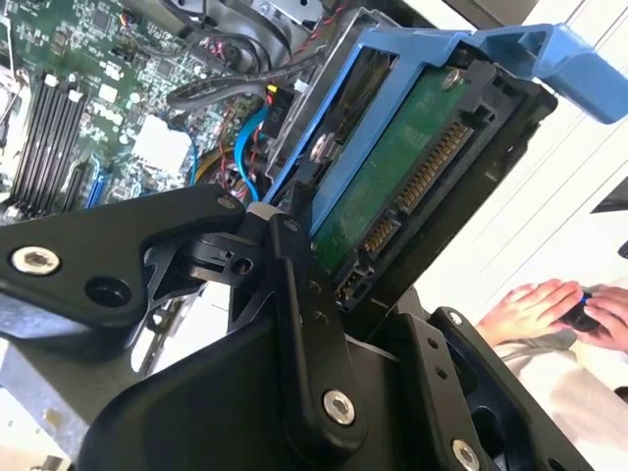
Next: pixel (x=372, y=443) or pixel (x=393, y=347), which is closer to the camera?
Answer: pixel (x=372, y=443)
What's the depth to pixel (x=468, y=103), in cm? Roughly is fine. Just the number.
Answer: 9
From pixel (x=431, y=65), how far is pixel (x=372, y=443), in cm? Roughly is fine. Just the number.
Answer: 10
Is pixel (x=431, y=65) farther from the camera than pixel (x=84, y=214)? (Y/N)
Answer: Y
